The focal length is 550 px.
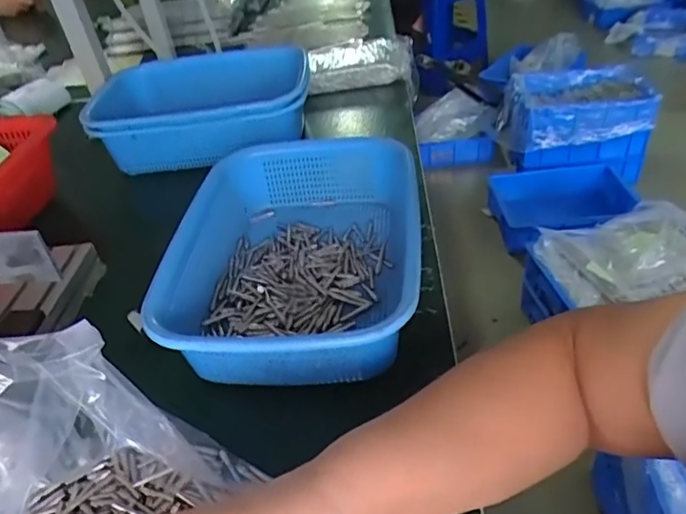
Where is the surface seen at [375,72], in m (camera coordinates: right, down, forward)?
(0.054, -0.302, 0.898)

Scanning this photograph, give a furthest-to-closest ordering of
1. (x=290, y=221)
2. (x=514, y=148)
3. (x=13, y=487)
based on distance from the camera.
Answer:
(x=514, y=148) → (x=290, y=221) → (x=13, y=487)

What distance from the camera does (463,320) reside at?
1463 mm

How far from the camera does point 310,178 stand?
2.026 ft

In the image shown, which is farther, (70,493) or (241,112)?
(241,112)

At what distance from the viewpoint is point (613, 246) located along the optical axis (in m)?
1.289

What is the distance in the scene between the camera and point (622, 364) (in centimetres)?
32.5

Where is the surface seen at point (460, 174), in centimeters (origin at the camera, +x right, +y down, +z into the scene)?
(46.0, -32.3, 213.9)

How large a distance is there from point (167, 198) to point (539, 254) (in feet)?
3.234

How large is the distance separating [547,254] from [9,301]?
1.194 m

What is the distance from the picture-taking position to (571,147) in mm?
1807

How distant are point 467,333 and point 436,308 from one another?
3.364 ft

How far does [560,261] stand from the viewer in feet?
4.380

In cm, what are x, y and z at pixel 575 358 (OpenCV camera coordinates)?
(14.4, 6.3, 34.1)

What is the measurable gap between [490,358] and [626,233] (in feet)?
3.746

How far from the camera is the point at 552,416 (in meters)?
0.324

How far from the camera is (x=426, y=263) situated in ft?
1.706

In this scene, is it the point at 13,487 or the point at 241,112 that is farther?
the point at 241,112

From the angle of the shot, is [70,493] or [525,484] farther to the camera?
[70,493]

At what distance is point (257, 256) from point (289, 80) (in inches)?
14.61

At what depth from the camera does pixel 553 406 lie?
325mm

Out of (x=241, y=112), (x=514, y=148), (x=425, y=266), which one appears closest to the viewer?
(x=425, y=266)

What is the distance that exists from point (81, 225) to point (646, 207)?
4.286 feet
